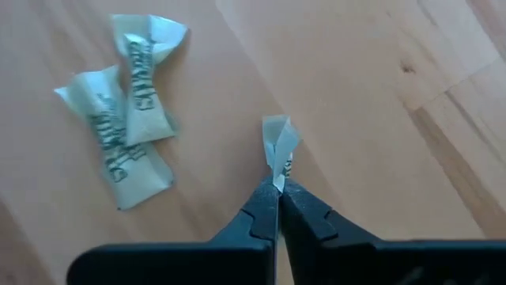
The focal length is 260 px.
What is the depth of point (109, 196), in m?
0.120
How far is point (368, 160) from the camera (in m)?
0.110
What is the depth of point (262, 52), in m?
0.112
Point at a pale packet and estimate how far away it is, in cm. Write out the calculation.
Location: (136, 170)
Endpoints: (83, 72), (148, 197)
Span in the image = √((148 - 83)² + (197 - 72)²) = 141 px
Physical span ≈ 6.1 cm
Depth = focal length × physical span / span in the image = 260 × 6.1 / 141 = 11.2 cm
